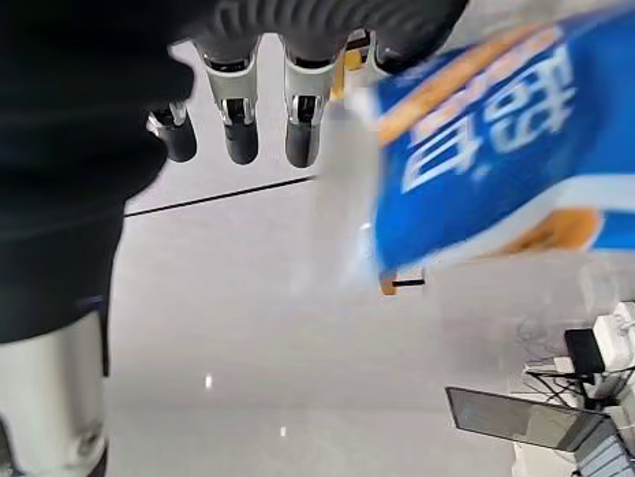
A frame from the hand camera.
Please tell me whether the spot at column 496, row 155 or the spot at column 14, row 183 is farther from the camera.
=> The spot at column 496, row 155.
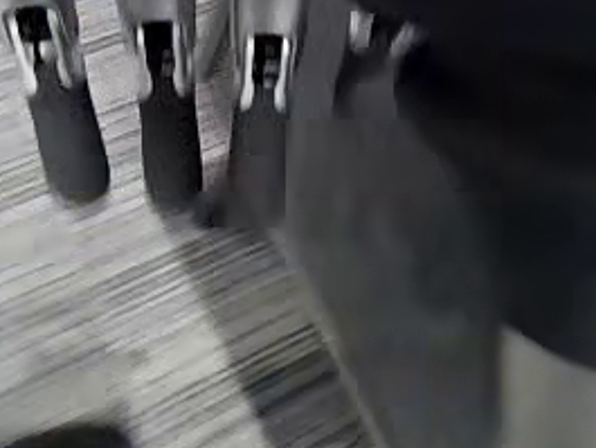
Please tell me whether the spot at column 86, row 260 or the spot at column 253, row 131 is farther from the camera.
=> The spot at column 86, row 260.
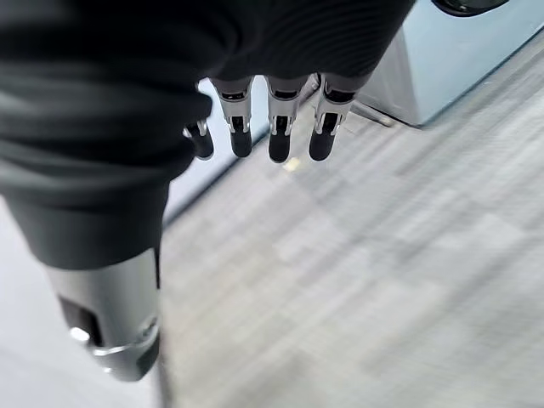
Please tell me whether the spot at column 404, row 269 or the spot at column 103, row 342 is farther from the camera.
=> The spot at column 404, row 269.
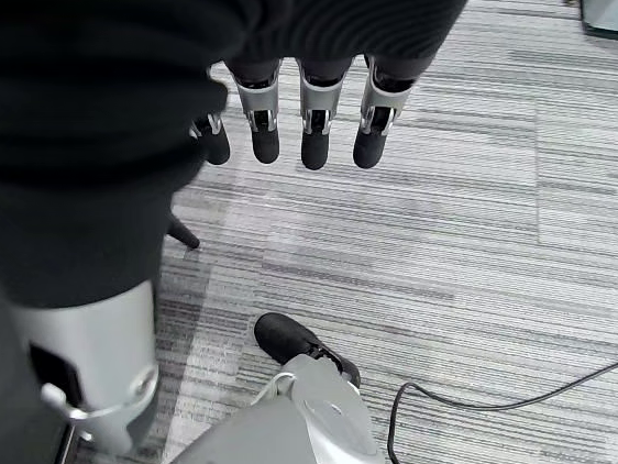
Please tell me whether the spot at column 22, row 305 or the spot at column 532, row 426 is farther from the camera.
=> The spot at column 532, row 426.
